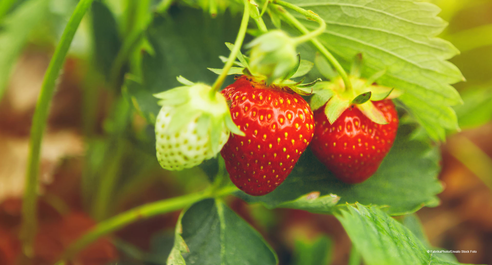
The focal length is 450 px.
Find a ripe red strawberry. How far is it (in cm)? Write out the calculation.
Pixel: (264, 135)
Edge pixels: (258, 195), (271, 86)
Apparent size = √((271 − 258)² + (195 − 86)²) = 110 px
Real size ≈ 3.6 cm
Depth = focal length × real size ÷ apparent size = 450 × 3.6 ÷ 110 = 14.7 cm
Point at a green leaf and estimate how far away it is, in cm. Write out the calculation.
Pixel: (380, 189)
Edge pixels: (235, 193), (439, 171)
Apparent size = √((439 − 235)² + (193 − 171)²) = 205 px
Real size ≈ 8.0 cm
Depth = focal length × real size ÷ apparent size = 450 × 8.0 ÷ 205 = 17.6 cm
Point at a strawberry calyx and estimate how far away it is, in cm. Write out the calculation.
Pixel: (351, 95)
Edge pixels: (313, 91), (401, 94)
Apparent size = √((401 − 313)² + (94 − 91)²) = 88 px
Real size ≈ 3.1 cm
Depth = focal length × real size ÷ apparent size = 450 × 3.1 ÷ 88 = 15.9 cm
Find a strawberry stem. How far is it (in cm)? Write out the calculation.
Pixel: (141, 215)
Edge pixels: (56, 262), (233, 185)
Apparent size = √((233 − 56)² + (262 − 185)²) = 193 px
Real size ≈ 7.8 cm
Depth = focal length × real size ÷ apparent size = 450 × 7.8 ÷ 193 = 18.2 cm
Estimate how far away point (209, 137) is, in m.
0.131
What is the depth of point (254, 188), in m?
0.150
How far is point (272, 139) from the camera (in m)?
0.143
